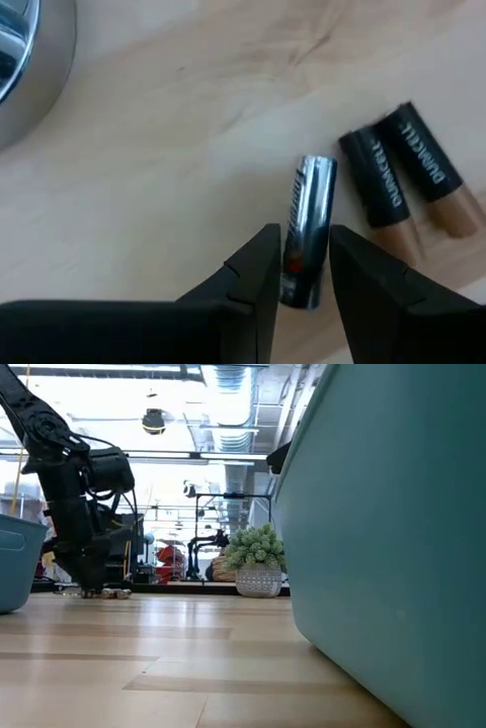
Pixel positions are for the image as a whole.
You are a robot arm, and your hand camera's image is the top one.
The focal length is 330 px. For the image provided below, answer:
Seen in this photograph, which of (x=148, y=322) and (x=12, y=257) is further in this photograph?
(x=12, y=257)

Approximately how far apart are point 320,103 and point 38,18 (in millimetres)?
93

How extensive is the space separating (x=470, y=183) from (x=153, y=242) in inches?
4.62

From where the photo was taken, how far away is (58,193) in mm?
120

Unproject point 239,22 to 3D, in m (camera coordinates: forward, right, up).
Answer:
(0.119, -0.001, 0.057)

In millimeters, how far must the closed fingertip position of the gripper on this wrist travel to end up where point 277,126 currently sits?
42

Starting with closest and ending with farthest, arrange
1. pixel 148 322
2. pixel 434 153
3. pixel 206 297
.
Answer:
pixel 148 322 < pixel 206 297 < pixel 434 153

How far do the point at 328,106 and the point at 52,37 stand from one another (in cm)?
9.4

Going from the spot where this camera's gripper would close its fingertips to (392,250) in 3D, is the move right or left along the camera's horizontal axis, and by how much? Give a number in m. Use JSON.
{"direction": "right", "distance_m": 0.029}

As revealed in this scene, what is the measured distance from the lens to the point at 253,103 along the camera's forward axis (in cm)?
11.8

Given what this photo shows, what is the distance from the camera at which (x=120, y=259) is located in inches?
4.65

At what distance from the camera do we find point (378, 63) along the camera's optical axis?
11.6 centimetres

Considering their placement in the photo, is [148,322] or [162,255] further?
[162,255]

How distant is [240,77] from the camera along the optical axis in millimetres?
118

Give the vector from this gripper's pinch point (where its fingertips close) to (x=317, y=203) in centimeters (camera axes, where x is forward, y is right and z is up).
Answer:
(-0.3, 0.3, 1.3)

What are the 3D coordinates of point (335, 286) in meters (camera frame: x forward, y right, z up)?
(0.093, 0.027, -0.031)

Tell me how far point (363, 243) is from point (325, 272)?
3.4 centimetres

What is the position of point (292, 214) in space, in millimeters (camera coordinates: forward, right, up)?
(109, 17, -11)

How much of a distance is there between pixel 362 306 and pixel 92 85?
11.2 centimetres

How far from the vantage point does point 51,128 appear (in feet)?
0.40

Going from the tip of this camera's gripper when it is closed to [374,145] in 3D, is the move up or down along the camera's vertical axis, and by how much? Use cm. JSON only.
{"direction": "up", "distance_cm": 3.2}

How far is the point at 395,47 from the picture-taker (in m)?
0.12

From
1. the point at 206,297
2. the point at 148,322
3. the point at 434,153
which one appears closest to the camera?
the point at 148,322

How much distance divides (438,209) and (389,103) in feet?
0.14

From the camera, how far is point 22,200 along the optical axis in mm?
120

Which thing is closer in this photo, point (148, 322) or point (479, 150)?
point (148, 322)

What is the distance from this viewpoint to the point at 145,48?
0.393ft
